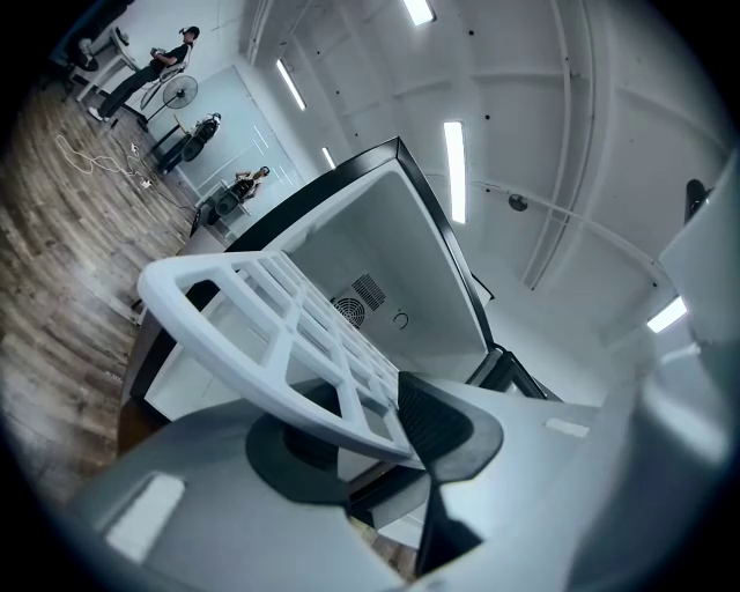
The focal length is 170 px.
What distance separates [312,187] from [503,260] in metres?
3.276

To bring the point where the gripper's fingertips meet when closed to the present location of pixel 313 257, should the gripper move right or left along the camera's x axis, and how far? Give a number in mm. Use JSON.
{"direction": "left", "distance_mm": 124}

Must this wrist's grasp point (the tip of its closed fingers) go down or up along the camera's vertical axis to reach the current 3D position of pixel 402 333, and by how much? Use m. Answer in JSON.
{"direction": "down", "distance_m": 0.056}

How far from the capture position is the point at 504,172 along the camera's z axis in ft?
5.312

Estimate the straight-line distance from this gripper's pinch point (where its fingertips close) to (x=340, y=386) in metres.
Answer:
0.042

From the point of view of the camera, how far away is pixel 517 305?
2160 mm

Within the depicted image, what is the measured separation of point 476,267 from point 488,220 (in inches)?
32.17

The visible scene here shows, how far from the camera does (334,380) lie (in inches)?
3.01

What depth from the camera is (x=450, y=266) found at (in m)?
0.215

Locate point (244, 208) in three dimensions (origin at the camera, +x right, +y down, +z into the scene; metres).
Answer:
(-2.777, -1.829, 3.066)

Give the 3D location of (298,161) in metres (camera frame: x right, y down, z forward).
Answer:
(-1.665, -2.976, 3.213)

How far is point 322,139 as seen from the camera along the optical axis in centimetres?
304.9

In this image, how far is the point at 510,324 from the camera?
208.4 centimetres

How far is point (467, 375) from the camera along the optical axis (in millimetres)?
292

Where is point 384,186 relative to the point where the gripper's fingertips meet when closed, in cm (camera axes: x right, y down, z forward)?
(0.6, -17.8, 7.6)

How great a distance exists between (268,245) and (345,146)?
4571 millimetres

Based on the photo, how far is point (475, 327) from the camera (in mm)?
268

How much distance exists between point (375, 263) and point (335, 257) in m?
0.087

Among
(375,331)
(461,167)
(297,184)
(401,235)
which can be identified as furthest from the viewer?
(297,184)

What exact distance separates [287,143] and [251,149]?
77.9 cm

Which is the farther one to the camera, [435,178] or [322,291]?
[435,178]

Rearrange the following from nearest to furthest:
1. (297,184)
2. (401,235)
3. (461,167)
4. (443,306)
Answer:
1. (401,235)
2. (443,306)
3. (461,167)
4. (297,184)

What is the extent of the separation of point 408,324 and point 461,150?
5.858 feet

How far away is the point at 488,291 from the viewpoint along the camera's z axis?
0.960ft

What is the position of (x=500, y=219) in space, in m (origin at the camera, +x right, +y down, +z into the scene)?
(1.859, -1.081, 2.107)

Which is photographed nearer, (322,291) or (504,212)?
(322,291)

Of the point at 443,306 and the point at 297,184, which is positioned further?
the point at 297,184
